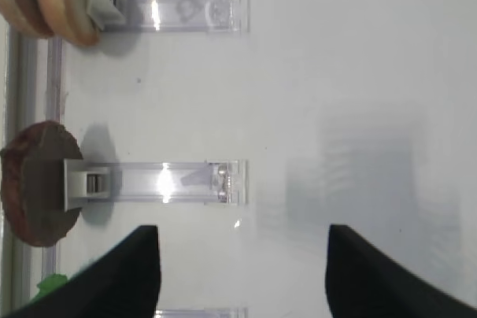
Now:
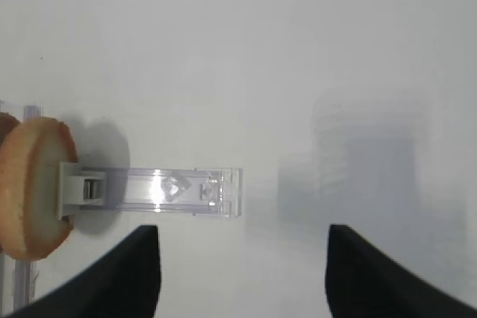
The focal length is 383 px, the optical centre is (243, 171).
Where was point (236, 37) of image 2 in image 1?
out of view
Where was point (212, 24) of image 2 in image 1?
out of view
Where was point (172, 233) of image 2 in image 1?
[188, 51]
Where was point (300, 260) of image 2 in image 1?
[305, 71]
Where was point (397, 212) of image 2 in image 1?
[393, 21]
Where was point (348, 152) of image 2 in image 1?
out of view
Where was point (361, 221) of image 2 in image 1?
[360, 31]
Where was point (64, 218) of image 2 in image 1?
[91, 19]
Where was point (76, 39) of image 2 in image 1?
out of view
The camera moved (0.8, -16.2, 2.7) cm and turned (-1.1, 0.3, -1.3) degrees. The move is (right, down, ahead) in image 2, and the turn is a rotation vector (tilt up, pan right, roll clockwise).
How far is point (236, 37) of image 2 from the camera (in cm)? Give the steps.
Same point in image 1: out of view, so can't triangulate
Depth by eye ≈ 30.4 cm
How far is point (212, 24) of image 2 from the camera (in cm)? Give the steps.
Same point in image 1: out of view, so can't triangulate
Depth by eye ≈ 30.4 cm
